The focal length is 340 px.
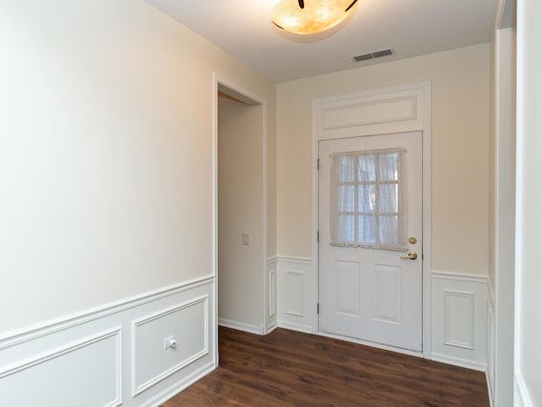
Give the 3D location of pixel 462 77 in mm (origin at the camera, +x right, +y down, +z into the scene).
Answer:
(1649, -1082, 2863)

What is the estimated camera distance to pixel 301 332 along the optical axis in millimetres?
3625

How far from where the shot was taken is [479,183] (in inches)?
110

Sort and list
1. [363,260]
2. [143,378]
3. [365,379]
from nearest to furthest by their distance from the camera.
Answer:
[143,378]
[365,379]
[363,260]

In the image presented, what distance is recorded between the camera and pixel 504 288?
6.39 ft

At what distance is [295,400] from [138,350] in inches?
45.0

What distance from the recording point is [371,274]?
3261 millimetres

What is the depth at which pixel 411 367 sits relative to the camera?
2.84m

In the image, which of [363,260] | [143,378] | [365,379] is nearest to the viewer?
[143,378]

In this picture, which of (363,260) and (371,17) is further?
(363,260)

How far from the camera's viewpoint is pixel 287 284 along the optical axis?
3760mm

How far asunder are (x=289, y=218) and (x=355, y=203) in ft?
2.57

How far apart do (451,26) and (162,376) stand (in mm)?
3308

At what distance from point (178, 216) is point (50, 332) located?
1.05m

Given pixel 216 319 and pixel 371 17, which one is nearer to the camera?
pixel 371 17

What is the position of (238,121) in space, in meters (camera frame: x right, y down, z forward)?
(-0.35, -0.89, 3.67)

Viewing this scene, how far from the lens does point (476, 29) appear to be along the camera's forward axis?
2528mm

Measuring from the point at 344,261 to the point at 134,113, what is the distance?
2355 mm

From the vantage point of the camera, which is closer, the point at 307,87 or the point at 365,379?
the point at 365,379

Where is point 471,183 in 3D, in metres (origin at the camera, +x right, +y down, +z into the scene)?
(1.70, -0.17, 2.83)

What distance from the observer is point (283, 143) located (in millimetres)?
3747

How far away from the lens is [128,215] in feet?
7.00

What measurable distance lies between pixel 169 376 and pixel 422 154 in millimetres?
2767
